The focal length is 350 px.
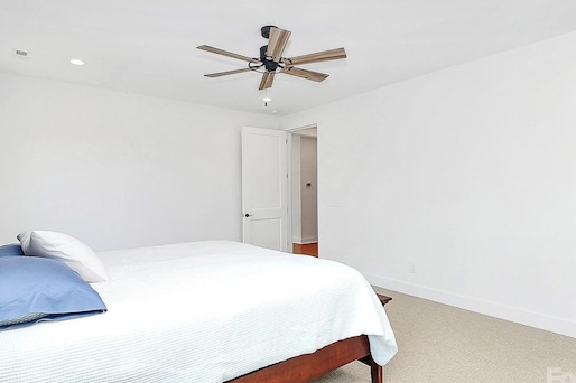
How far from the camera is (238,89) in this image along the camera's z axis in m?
4.27

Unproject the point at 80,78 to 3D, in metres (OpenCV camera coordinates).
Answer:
(-2.25, -1.22, 3.89)

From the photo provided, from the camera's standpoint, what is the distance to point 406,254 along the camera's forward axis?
12.9 ft

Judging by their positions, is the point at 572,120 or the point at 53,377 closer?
the point at 53,377

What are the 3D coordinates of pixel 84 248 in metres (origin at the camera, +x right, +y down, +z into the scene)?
(-1.14, 0.32, 2.00)

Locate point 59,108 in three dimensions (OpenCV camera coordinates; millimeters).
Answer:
(-2540, -930, 4017)

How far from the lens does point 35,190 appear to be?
388cm

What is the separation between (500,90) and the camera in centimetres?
310

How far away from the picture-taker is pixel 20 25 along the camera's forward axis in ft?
8.71

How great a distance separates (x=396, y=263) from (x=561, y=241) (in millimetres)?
1682

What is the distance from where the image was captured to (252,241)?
530 centimetres

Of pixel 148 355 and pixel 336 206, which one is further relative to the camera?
pixel 336 206

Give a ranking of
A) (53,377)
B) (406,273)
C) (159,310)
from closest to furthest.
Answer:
1. (53,377)
2. (159,310)
3. (406,273)

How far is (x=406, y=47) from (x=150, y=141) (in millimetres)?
3271

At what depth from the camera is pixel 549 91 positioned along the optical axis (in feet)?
9.18

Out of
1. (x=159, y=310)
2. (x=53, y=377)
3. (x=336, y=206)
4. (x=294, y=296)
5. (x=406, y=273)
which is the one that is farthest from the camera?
(x=336, y=206)

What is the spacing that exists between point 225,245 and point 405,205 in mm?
2108

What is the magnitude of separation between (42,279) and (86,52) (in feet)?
8.18

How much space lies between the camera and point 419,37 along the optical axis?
2769 millimetres

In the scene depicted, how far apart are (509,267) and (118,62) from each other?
409 centimetres

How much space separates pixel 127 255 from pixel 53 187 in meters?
1.98

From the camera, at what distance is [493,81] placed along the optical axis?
315 centimetres

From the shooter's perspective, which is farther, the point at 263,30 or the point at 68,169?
the point at 68,169
